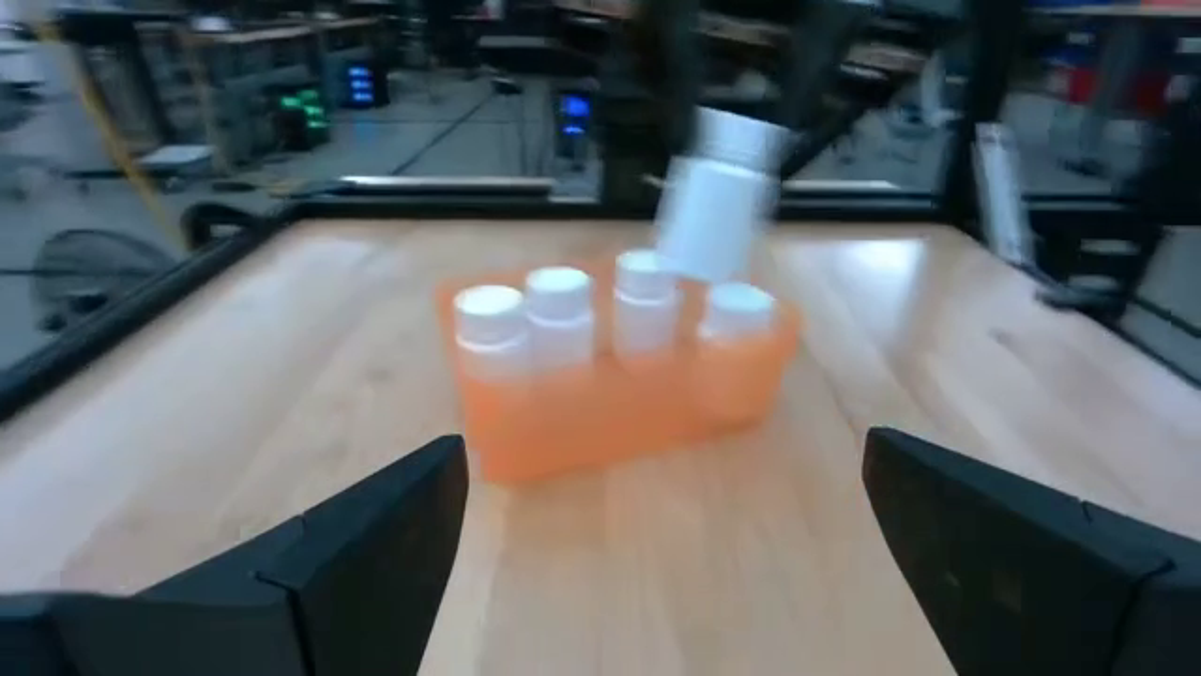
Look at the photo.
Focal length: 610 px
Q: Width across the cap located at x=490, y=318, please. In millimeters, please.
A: Approx. 34 millimeters
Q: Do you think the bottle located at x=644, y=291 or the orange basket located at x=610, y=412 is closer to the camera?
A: The orange basket
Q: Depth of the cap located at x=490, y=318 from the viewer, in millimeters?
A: Approx. 313 millimeters
